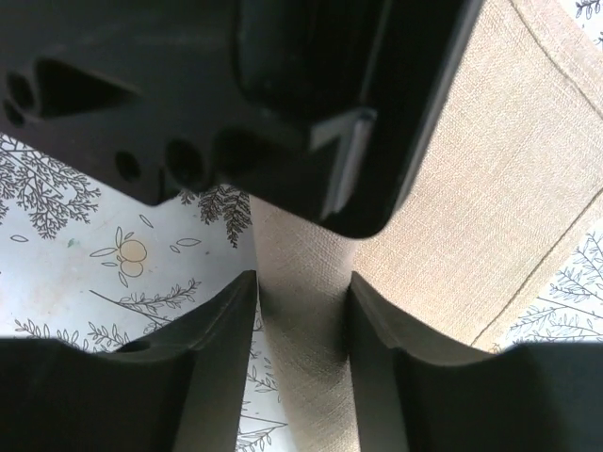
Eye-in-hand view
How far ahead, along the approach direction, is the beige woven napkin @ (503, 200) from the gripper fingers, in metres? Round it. 0.04 m
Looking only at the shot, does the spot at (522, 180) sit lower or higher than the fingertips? higher
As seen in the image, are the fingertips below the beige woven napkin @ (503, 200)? yes
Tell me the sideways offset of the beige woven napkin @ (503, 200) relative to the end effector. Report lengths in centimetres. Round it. right 9 cm
